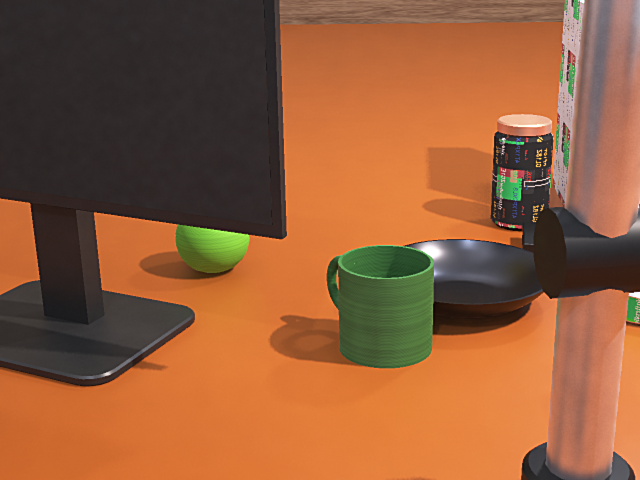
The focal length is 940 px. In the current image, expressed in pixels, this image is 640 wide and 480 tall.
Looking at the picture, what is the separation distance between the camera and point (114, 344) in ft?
2.88

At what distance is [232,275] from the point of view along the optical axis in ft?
3.49

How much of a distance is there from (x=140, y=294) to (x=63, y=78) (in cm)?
27.8

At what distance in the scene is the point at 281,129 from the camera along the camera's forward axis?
0.75 m

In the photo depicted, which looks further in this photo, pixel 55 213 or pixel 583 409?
pixel 55 213

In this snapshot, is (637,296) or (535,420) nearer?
(535,420)

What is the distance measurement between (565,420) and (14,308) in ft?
1.94

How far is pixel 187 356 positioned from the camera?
87.4 cm

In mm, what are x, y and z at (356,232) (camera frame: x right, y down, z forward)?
(46, -9, 1194)

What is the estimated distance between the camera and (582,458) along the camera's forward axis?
0.61 m

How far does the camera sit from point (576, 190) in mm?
556

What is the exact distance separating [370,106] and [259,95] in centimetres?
120.5

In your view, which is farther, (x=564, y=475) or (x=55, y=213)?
(x=55, y=213)

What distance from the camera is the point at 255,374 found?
0.84 m

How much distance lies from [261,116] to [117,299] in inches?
12.70

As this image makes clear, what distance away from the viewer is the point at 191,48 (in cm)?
75.9

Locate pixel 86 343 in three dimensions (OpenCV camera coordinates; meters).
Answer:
(-0.218, 0.097, 0.881)
